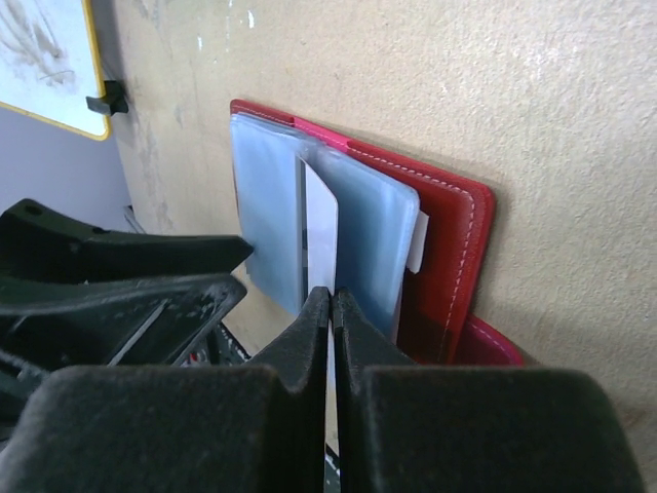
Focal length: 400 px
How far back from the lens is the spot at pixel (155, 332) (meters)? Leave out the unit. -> 0.183
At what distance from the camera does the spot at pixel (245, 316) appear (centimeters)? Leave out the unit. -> 30.6
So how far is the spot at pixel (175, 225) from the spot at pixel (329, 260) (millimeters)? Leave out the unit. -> 323
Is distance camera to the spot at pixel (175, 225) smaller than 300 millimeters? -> No.
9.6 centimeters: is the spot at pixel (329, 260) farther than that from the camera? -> Yes.
